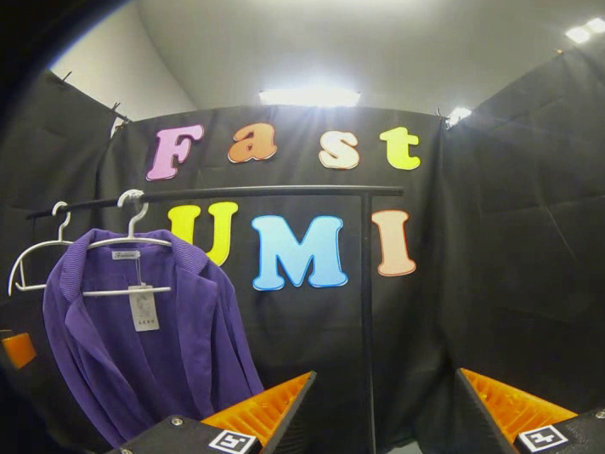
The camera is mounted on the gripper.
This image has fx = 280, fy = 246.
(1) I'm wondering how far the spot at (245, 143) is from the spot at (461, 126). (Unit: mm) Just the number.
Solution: 1070
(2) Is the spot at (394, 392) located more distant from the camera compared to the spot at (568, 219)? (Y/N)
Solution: Y
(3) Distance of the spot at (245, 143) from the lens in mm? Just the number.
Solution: 1296
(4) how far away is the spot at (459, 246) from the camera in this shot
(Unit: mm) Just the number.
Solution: 1018
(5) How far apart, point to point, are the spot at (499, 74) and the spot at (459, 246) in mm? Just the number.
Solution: 2563
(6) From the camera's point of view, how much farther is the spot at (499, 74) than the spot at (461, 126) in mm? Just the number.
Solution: 823
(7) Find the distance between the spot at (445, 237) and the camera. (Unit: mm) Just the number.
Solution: 1090
